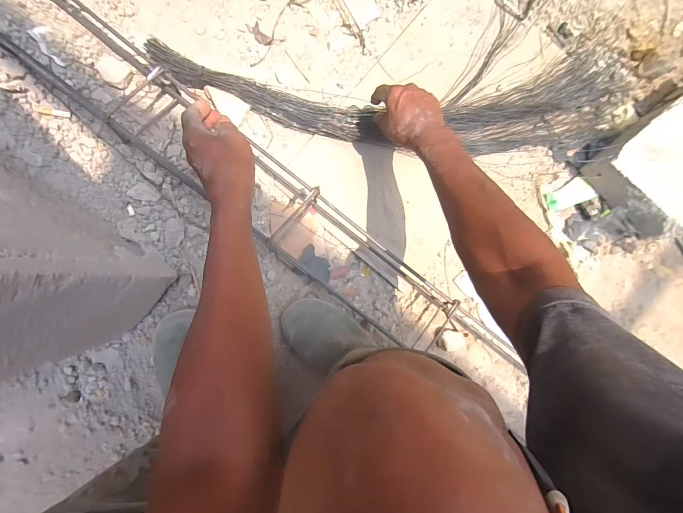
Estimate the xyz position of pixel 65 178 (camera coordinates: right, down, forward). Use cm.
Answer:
(-41.4, -11.7, 49.0)

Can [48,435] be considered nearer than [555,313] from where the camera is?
No

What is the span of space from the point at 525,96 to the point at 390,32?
294mm

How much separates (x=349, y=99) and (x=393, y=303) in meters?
0.39

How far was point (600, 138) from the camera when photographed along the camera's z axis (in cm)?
64.9

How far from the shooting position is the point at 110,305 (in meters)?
0.34

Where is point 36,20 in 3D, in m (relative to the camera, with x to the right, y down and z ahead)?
(-0.456, -0.353, 0.489)

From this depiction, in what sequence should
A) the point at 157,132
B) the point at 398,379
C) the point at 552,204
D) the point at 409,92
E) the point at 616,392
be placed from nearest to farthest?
the point at 398,379 < the point at 616,392 < the point at 409,92 < the point at 157,132 < the point at 552,204

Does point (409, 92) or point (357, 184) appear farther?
point (357, 184)

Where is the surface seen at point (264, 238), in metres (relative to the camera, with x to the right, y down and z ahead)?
(-0.117, -0.027, 0.493)

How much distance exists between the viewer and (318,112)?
1.813 ft

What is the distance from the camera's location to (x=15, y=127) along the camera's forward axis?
47.3 cm

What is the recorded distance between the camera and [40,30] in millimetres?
492

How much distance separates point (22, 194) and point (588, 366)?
504mm

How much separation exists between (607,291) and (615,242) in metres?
0.10

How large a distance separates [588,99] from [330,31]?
0.53 meters

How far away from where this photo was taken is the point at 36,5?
488 millimetres

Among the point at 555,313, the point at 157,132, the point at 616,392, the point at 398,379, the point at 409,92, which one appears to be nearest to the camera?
the point at 398,379

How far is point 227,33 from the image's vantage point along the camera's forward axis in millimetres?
565

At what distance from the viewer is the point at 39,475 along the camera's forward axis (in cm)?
47.5

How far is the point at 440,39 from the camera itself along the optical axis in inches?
24.95

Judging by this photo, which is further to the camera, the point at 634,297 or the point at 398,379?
the point at 634,297

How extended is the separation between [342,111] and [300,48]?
15.5 centimetres
